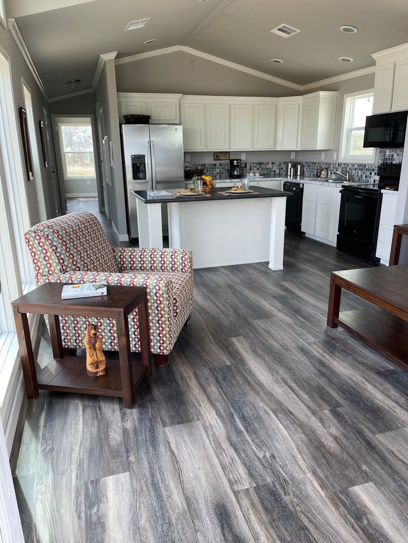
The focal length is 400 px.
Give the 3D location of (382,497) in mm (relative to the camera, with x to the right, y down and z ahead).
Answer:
(708, 899, 1571)

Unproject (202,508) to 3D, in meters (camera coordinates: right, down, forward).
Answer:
(-0.01, 0.92, 1.53)

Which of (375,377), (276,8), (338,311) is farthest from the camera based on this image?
(276,8)

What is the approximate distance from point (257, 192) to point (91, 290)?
288cm

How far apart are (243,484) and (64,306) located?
114cm

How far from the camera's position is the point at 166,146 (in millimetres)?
6094

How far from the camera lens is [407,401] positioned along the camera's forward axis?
7.20ft

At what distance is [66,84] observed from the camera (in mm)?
7230

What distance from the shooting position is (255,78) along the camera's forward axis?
713 centimetres

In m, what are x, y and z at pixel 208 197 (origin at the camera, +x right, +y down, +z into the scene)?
(0.05, -0.78, 4.16)

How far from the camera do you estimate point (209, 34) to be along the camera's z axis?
5.78 m

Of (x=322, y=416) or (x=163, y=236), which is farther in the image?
(x=163, y=236)

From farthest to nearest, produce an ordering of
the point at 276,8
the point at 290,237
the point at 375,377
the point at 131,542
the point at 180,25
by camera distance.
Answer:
the point at 290,237, the point at 180,25, the point at 276,8, the point at 375,377, the point at 131,542

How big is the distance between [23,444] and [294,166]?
670 centimetres

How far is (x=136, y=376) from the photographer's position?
221 centimetres

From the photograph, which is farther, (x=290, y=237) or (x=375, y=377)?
(x=290, y=237)

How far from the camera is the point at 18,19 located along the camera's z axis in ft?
10.5

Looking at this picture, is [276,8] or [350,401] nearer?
[350,401]

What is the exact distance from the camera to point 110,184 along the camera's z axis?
23.9 feet

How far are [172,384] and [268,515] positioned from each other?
3.26 feet

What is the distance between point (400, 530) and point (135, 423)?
122 centimetres

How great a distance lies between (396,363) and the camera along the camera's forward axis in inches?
98.1

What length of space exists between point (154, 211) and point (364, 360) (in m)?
2.53
